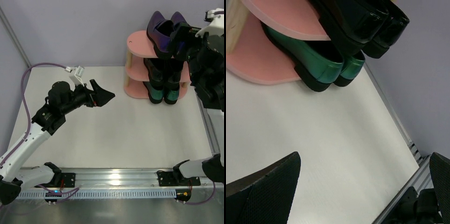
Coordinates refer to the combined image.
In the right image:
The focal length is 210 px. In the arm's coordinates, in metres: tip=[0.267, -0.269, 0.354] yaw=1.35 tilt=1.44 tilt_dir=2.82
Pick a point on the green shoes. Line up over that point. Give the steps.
Green shoes: pixel (321, 59)
Going straight down, the gripper lands at: (244, 213)
Gap right in the image: about 0.046 m
Gap up in the image: about 0.319 m
Image right, in the arm's axes = (cos(yaw), sin(yaw)) = (cos(1.35), sin(1.35)) = (0.219, 0.976)
Image up, in the arm's axes = (-sin(yaw), cos(yaw)) = (-0.976, 0.219)
Move = gap right * image right + gap up * image up = 0.046 * (0.219, 0.976) + 0.319 * (-0.976, 0.219) = (-0.301, 0.115) m
New position = tip + move = (0.267, -0.269) + (-0.301, 0.115) = (-0.034, -0.154) m
Distance to move = sqrt((-0.301)^2 + 0.115^2) = 0.322 m
Lined up before moving (within 0.02 m)? 0.322 >= 0.02, so no
